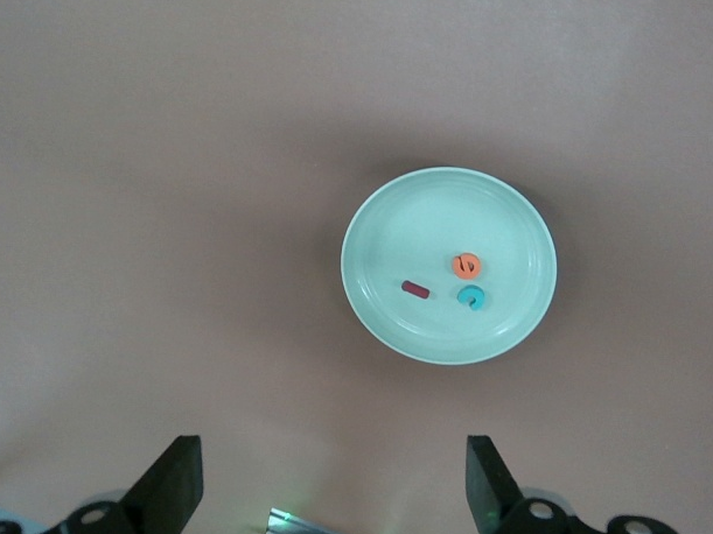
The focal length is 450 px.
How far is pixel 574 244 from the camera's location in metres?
0.41

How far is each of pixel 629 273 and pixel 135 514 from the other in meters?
0.42

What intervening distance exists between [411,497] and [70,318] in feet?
1.64

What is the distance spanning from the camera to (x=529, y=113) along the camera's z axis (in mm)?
374

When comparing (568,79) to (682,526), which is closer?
(568,79)

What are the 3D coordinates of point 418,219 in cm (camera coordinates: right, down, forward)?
(5.8, -4.4, 42.7)

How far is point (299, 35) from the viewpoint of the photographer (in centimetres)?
39.3

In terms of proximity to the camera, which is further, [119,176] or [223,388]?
[223,388]

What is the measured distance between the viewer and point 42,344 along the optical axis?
62.3 centimetres

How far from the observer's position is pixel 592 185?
383mm

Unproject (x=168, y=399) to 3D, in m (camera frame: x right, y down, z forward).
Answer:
(-0.252, 0.178, 0.605)

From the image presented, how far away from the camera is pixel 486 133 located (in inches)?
15.26

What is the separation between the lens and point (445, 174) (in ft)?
1.29

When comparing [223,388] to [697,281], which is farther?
[223,388]

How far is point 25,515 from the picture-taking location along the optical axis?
809 mm

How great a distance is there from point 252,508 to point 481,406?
0.39 m

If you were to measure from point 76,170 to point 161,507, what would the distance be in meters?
0.49

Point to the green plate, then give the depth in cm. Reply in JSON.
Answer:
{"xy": [409, 223], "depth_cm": 43.1}
